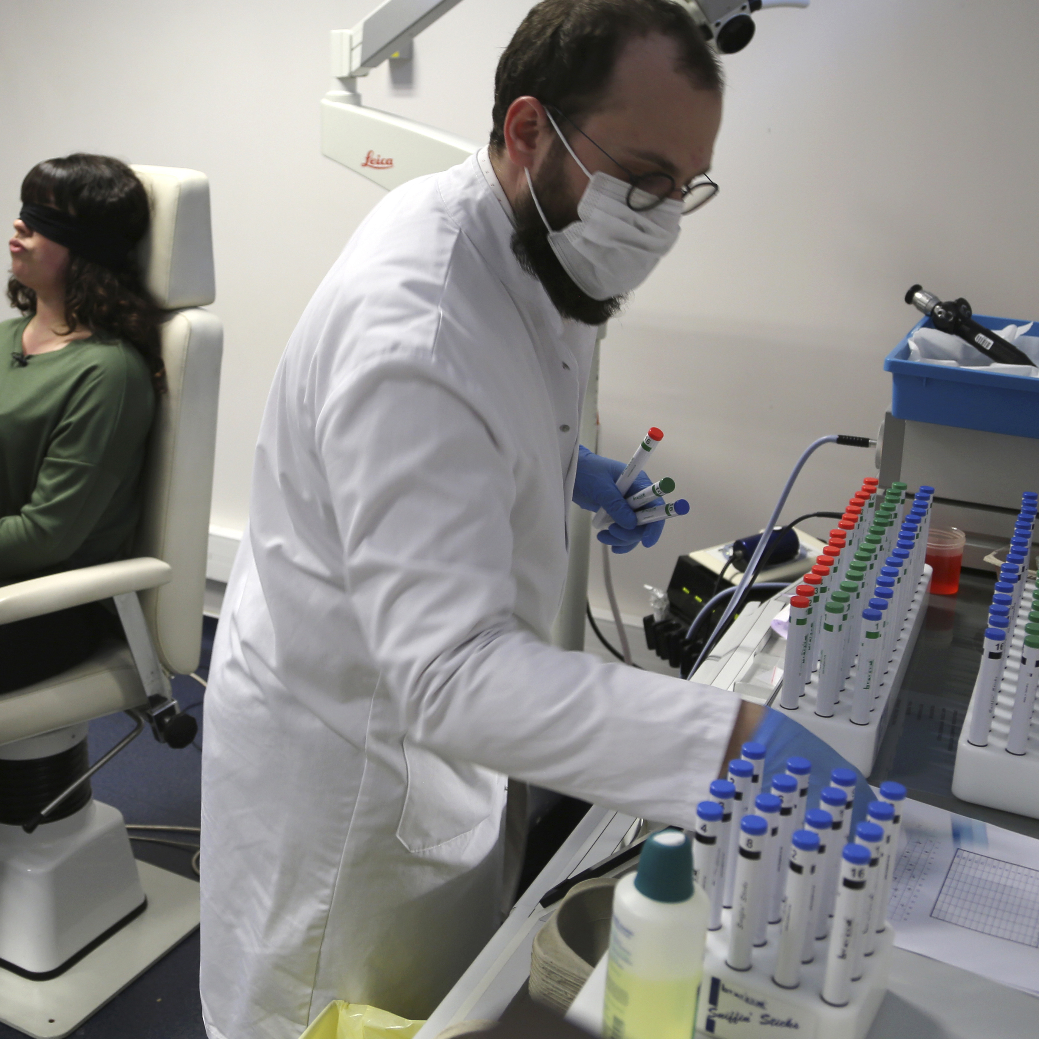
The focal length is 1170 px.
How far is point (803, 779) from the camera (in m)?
0.74
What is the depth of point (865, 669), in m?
1.05
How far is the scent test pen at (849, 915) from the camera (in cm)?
68.5
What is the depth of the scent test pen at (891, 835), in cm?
71.8
